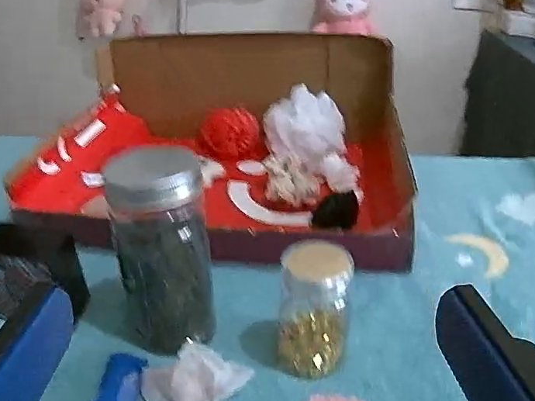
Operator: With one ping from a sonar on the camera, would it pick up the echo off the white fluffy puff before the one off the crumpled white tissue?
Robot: no
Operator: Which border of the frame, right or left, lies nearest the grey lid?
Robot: left
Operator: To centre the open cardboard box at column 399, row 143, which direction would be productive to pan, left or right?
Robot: right
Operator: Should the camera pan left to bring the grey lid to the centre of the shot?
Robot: yes
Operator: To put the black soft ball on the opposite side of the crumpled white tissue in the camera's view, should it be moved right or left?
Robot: left
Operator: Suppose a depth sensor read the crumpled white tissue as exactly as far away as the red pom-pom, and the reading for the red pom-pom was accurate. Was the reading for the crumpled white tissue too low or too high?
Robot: too high
